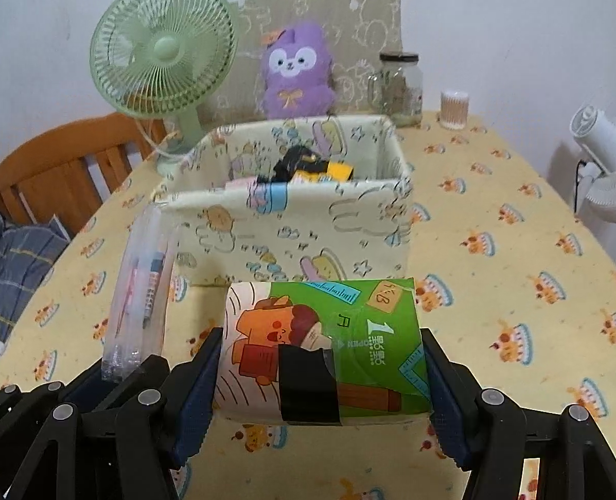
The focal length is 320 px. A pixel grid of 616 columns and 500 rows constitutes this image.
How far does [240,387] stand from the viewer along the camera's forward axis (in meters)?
0.092

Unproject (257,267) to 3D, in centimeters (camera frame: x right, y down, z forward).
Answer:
(-4.1, 1.4, 25.1)

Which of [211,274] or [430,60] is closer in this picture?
[211,274]

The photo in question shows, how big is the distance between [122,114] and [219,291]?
62.0 centimetres

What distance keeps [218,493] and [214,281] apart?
174 mm

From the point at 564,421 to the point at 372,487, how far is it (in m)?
0.127

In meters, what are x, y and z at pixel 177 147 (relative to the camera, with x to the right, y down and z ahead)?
(-0.234, -0.182, 0.514)

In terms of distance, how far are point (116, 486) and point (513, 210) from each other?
41.0 centimetres

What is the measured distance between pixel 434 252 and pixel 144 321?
24.6 cm

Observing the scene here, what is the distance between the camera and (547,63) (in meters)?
0.484

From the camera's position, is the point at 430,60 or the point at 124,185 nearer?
the point at 124,185

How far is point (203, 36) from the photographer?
34.7cm

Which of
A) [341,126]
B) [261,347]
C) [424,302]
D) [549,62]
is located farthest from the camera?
[549,62]

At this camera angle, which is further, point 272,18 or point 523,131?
point 523,131

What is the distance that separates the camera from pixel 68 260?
34.5cm

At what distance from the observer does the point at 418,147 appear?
46.4 cm

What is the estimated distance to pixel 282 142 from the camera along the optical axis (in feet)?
1.080

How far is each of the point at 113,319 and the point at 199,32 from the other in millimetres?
397

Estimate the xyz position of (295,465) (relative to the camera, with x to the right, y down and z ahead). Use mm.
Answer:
(-9, 127, 156)

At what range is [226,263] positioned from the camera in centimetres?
25.0

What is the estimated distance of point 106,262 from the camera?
0.331 metres

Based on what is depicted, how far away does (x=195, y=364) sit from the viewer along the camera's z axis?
0.090m

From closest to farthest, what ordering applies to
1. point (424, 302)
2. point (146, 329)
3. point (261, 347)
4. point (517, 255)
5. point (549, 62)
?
point (261, 347) → point (146, 329) → point (424, 302) → point (517, 255) → point (549, 62)
